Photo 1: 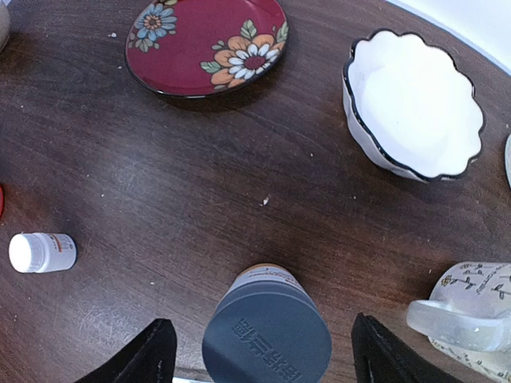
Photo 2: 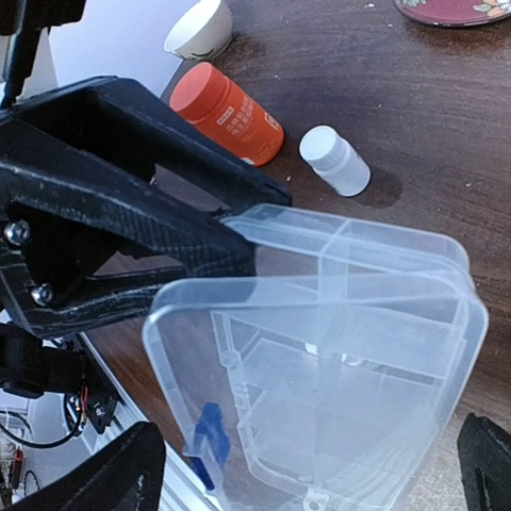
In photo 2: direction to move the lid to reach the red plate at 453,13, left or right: right
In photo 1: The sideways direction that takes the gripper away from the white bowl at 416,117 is left.
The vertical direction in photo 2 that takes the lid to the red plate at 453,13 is up.
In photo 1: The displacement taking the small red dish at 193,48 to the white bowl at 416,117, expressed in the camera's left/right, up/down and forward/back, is 20.8 cm right, 6.8 cm down and 1.3 cm back.
